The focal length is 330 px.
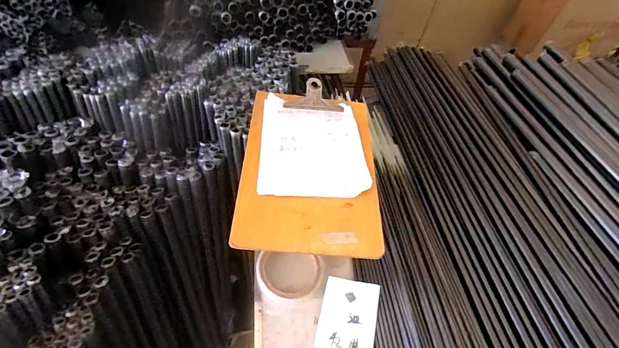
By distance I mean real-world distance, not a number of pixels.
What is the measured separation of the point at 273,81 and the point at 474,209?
18.43 inches

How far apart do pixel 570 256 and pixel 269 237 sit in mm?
483

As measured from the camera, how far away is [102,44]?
0.705 m

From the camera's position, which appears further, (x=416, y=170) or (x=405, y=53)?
(x=405, y=53)

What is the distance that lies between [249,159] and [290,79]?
1.120 feet

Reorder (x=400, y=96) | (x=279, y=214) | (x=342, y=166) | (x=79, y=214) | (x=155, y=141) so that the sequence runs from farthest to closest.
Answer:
(x=400, y=96), (x=155, y=141), (x=79, y=214), (x=342, y=166), (x=279, y=214)

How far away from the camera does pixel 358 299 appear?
47.0 centimetres

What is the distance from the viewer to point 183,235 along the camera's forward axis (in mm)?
690

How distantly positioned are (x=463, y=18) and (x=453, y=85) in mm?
1379

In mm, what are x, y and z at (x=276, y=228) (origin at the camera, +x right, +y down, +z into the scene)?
(-41, 68, 410)

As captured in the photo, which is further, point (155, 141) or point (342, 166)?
point (155, 141)

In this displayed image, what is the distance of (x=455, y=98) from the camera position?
0.756 m

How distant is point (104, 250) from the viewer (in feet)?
1.882

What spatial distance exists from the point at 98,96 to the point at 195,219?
12.33 inches

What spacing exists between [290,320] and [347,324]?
7.8cm

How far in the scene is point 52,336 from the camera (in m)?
0.463

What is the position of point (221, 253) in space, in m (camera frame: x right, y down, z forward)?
(-0.218, 0.197, 0.806)

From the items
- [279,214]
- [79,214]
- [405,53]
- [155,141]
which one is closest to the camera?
[279,214]

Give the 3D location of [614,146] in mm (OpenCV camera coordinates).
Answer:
(588, -53, 629)

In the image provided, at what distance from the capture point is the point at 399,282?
1.546 feet

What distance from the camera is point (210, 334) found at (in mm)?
813

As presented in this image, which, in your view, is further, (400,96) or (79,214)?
(400,96)

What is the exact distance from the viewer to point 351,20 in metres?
0.789
